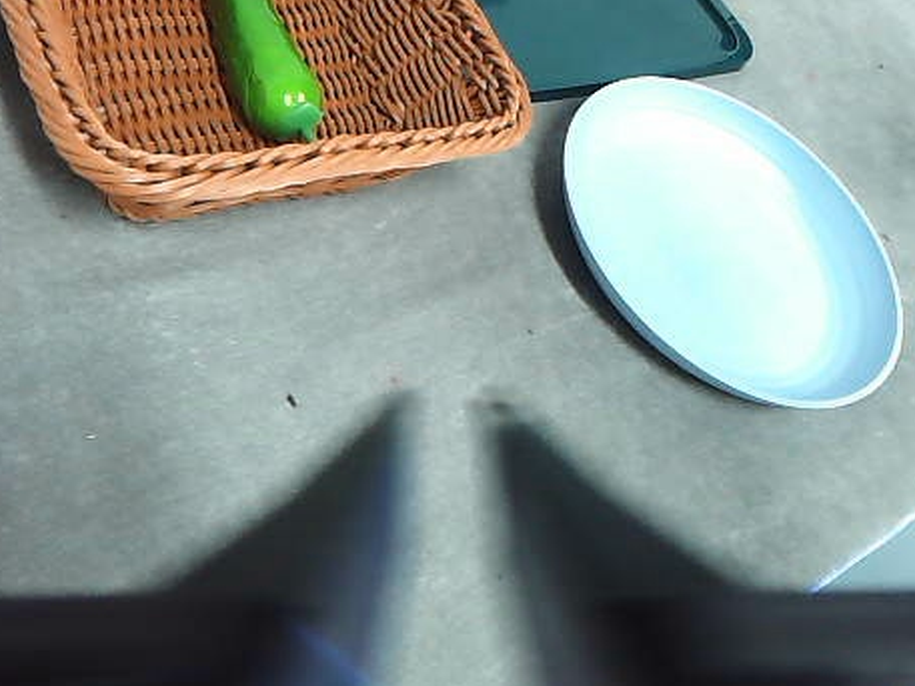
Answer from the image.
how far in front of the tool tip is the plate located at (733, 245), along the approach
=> 0.335 m
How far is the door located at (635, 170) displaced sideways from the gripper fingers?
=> I'd need a view that shows the door, and this one doesn't.
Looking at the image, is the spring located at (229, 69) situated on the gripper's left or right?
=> There isn't a spring in this view.
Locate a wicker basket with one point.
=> (455, 15)
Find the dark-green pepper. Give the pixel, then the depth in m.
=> (261, 27), 0.371 m
